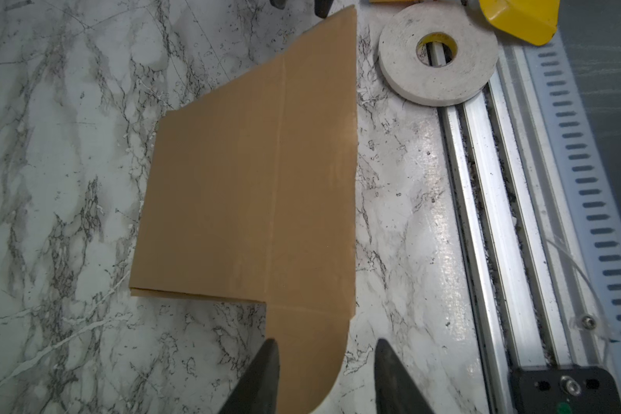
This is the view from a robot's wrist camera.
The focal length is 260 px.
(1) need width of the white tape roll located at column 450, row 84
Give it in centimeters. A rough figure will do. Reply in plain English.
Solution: Measured across, the white tape roll located at column 450, row 84 comes to 12cm.
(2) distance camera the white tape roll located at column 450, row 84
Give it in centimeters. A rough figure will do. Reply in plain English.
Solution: The white tape roll located at column 450, row 84 has a depth from the camera of 26cm.
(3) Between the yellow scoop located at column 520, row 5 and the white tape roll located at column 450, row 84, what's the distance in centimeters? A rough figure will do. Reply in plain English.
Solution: The actual distance between the yellow scoop located at column 520, row 5 and the white tape roll located at column 450, row 84 is close to 10cm.
